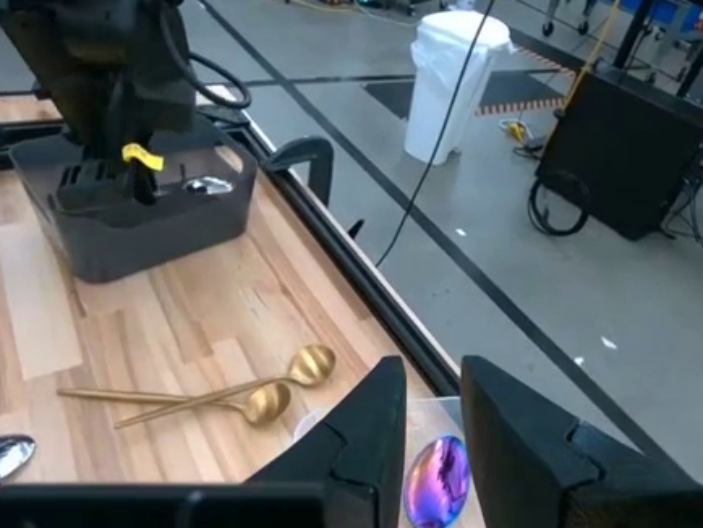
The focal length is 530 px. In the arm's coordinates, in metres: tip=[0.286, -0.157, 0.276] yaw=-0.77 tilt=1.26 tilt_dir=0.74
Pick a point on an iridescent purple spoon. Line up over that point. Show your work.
Iridescent purple spoon: pixel (438, 475)
Where the gripper would land: below the image
Offset right in the image ≈ 0.068 m
Offset up in the image ≈ 0.127 m
Image right, in the arm's axes = (cos(yaw), sin(yaw)) = (cos(-0.77), sin(-0.77)) = (0.718, -0.696)
Image up, in the arm's axes = (-sin(yaw), cos(yaw)) = (0.696, 0.718)
Move = offset right × image right + offset up × image up = 0.068 × (0.718, -0.696) + 0.127 × (0.696, 0.718) = (0.137, 0.044) m
Target = tip + move = (0.286, -0.157) + (0.137, 0.044) = (0.423, -0.113) m
Length of the move = √(0.137² + 0.044²) = 0.144 m
Lined up already (within 0.02 m)? 0.144 ≥ 0.02, so no
